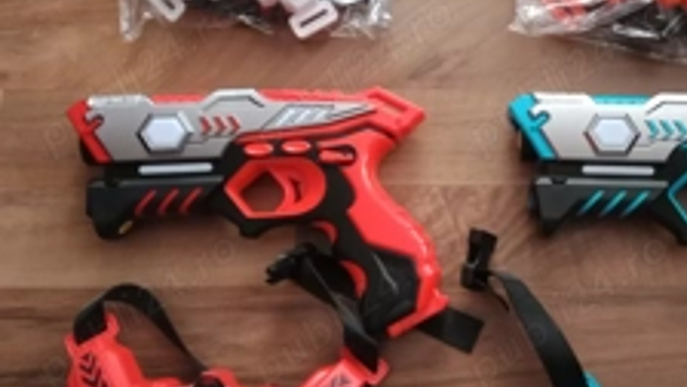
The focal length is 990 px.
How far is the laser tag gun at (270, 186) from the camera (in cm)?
58.7
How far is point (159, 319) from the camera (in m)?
0.555
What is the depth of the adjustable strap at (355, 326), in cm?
58.1
